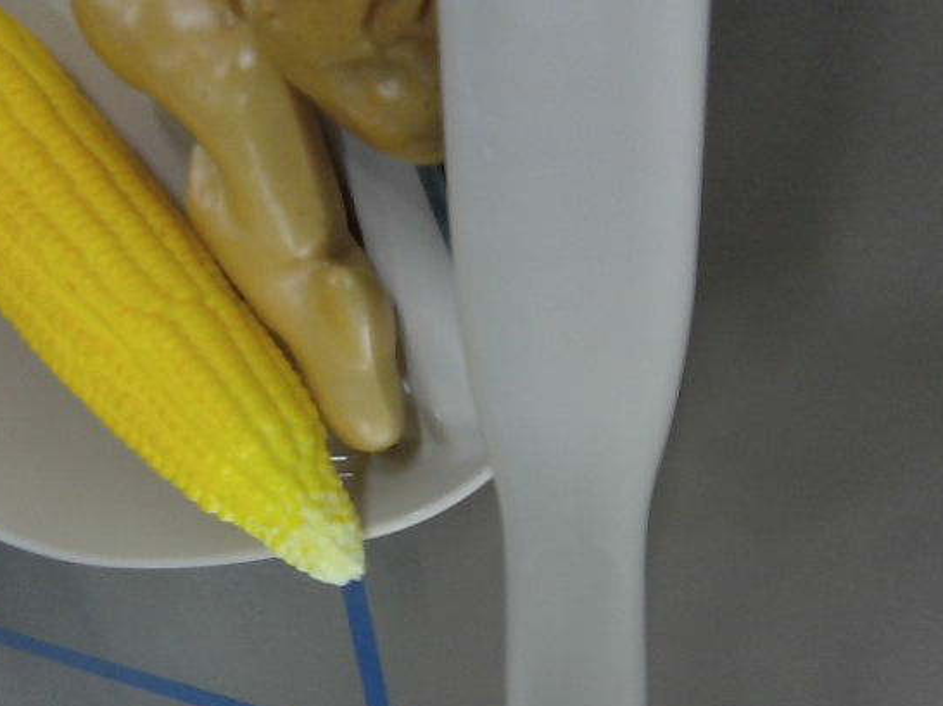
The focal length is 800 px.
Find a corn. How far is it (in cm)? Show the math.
Position in the image: (64, 228)
Edges: (51, 370), (203, 249)
Size in the image = sqrt((203 - 51)**2 + (370 - 249)**2) = 194 px
Real size ~ 4.4 cm
Distance = focal length * real size / size in the image = 800 * 4.4 / 194 = 18.1 cm
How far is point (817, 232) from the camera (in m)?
0.16
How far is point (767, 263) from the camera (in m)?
0.17
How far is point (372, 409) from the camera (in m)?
0.19
